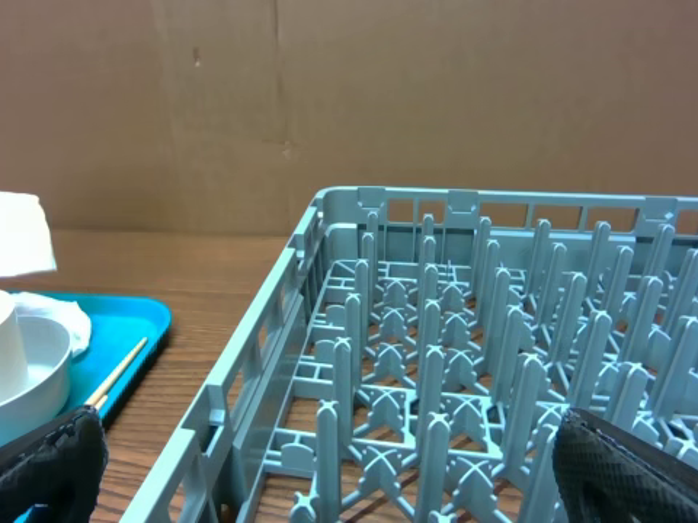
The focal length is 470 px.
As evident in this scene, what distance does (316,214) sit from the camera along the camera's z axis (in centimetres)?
44.6

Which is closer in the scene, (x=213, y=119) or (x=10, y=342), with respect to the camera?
(x=10, y=342)

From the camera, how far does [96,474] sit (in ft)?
0.30

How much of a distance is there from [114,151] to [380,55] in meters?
0.37

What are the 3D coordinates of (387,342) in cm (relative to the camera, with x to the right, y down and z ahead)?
(3.4, 7.1, 41.9)

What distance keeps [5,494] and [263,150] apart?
0.56 meters

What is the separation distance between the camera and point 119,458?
0.31 metres

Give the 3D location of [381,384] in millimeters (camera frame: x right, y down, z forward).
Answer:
(26, 98, 376)

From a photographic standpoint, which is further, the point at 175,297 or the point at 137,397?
the point at 175,297

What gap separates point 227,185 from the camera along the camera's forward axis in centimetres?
61.6

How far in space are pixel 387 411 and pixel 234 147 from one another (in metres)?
0.40

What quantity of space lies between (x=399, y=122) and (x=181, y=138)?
277 millimetres

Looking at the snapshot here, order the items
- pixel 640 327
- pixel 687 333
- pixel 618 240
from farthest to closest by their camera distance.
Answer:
pixel 618 240 > pixel 640 327 > pixel 687 333

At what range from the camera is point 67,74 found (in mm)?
570

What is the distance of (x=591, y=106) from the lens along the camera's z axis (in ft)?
1.76

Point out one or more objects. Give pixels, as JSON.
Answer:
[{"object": "bowl", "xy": [32, 385]}]

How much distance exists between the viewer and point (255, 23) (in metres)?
0.53

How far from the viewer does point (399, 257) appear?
51.8cm
